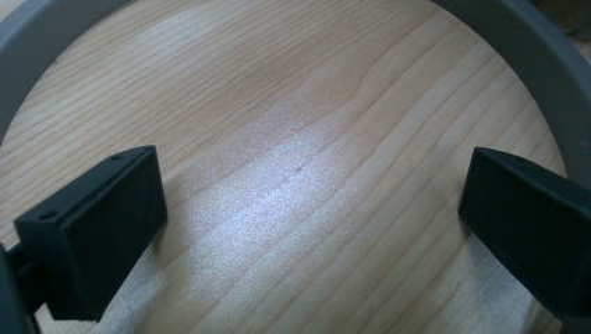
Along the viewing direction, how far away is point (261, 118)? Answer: 10.9 cm
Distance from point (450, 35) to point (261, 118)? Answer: 8.8 cm
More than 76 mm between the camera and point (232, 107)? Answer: yes
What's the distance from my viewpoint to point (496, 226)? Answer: 7.5 cm
